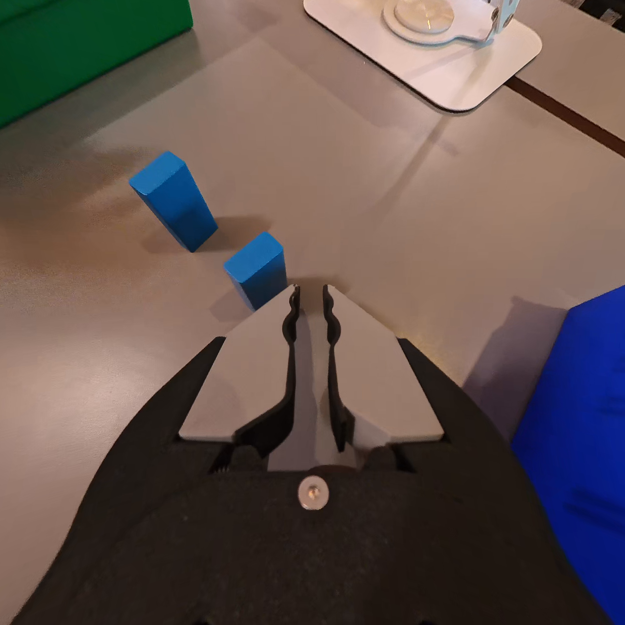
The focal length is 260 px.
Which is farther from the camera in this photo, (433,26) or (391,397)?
(433,26)

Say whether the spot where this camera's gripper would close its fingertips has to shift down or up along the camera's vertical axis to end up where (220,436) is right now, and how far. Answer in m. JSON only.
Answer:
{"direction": "down", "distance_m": 0.044}

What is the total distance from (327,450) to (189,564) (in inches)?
5.22

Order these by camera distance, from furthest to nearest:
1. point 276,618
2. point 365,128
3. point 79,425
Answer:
1. point 365,128
2. point 79,425
3. point 276,618

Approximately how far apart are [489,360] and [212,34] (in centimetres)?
40.1

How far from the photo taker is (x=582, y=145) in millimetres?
245

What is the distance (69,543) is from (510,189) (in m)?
0.317

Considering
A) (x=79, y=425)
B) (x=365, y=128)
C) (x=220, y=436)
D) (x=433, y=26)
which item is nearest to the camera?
(x=220, y=436)

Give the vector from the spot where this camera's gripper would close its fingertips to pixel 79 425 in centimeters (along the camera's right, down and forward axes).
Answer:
(-14.2, 8.4, 0.8)

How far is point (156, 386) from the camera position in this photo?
0.169 metres

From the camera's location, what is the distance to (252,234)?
0.204 meters

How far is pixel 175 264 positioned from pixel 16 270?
11.0 cm

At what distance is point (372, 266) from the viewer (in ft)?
0.659

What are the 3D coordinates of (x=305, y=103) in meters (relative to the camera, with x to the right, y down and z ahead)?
(-0.006, -0.197, 0.247)

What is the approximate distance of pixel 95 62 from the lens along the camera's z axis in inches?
9.20

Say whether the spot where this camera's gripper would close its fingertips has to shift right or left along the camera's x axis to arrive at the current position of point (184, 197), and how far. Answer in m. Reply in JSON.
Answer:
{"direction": "left", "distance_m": 0.078}

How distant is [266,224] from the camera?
0.207 m

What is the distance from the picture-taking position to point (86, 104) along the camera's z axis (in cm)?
23.5

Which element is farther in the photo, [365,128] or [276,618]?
[365,128]

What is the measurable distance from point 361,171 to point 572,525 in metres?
0.250

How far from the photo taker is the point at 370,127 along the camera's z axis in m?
0.242

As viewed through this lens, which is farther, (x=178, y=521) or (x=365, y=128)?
(x=365, y=128)

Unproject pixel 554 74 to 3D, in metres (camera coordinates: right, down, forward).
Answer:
(0.252, -0.248, 0.273)

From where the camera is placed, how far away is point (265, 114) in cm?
24.1

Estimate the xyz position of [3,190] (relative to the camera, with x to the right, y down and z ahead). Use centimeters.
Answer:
(-24.2, -9.6, 20.6)

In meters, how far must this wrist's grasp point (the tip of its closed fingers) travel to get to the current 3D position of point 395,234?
0.100

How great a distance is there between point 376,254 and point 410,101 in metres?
0.173
